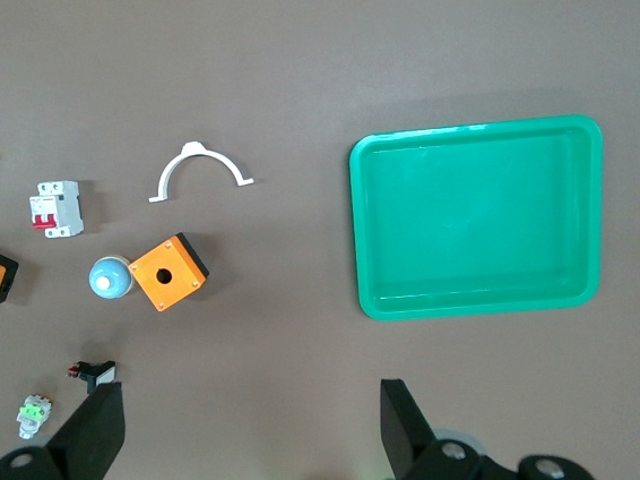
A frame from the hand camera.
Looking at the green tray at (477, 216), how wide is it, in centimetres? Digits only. 33.1
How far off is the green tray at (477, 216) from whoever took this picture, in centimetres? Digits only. 62.2
